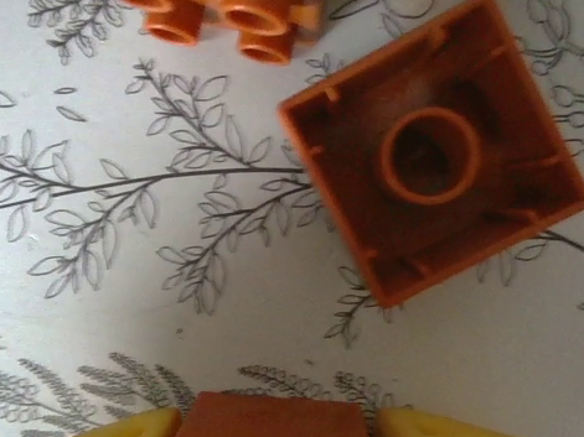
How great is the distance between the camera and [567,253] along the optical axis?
3.48 inches

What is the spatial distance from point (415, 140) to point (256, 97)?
0.030 m

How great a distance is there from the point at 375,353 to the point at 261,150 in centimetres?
4.3

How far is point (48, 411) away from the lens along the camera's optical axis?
93 millimetres

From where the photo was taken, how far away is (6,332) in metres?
0.092

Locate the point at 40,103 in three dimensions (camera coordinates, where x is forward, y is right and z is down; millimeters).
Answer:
(91, -48, -22)

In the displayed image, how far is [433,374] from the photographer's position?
9.0 cm

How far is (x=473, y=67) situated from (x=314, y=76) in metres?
0.028

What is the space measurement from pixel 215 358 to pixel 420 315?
4.0 cm

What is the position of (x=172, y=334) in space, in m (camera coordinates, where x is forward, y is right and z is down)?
(0.091, -0.023, 0.022)

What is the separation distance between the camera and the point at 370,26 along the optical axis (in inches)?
3.47

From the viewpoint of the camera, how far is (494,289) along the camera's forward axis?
89mm

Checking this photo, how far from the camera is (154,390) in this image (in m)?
0.092

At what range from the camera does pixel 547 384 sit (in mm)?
89

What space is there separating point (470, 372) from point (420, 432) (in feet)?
0.062

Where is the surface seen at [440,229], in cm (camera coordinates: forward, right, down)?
(8.5, 2.6, 0.2)

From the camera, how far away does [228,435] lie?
7.6cm

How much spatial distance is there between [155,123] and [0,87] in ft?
0.101
